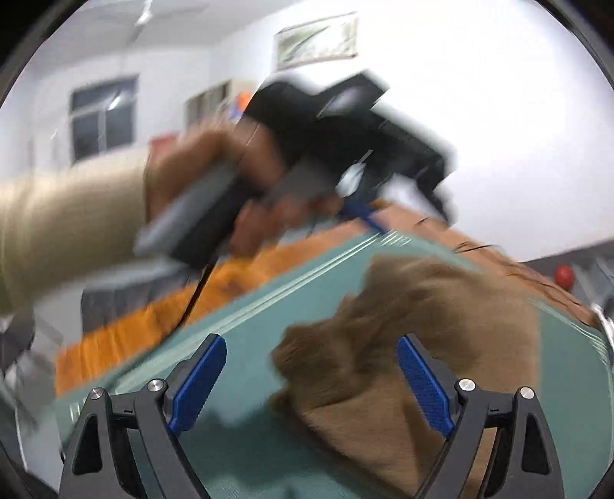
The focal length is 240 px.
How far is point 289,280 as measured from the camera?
0.394 meters

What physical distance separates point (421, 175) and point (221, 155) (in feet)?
0.448

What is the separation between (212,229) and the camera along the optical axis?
4.27 inches

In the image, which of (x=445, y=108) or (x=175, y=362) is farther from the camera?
(x=445, y=108)

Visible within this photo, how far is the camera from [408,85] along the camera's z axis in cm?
143.1

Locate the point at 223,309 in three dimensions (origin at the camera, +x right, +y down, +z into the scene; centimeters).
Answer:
(-12.3, 5.9, 32.2)

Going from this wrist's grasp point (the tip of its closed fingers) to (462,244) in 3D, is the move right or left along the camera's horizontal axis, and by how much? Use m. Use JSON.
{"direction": "right", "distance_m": 0.447}

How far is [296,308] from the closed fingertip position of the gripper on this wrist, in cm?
20.9

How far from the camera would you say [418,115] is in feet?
5.000

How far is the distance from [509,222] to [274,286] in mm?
1963

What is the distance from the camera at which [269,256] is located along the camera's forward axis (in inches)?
18.19

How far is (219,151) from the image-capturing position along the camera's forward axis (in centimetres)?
11.1

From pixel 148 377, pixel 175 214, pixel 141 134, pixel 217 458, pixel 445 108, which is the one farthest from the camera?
pixel 141 134

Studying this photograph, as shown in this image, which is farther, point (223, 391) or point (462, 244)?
point (462, 244)

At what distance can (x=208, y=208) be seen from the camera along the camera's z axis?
4.18 inches

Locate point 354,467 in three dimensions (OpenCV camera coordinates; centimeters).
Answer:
(4.0, 17.5, 15.2)

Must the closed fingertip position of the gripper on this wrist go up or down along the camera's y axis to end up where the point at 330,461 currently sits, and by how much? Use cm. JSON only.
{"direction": "down", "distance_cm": 13.5}

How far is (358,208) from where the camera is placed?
15.4 centimetres

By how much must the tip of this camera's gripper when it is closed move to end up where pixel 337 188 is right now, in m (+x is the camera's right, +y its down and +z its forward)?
(0.016, -0.086, 0.010)

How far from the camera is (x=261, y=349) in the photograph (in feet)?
0.887

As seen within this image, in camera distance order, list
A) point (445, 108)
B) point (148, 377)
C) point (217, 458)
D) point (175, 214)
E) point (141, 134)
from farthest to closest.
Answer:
point (141, 134)
point (445, 108)
point (148, 377)
point (217, 458)
point (175, 214)

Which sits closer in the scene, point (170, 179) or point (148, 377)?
point (170, 179)

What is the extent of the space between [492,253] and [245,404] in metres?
0.731

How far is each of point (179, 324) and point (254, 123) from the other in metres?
0.282

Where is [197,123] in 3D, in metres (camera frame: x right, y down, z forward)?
(-1.861, -2.421, 3.047)

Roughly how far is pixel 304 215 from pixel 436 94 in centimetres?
212.0

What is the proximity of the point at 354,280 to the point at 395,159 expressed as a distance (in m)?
0.289
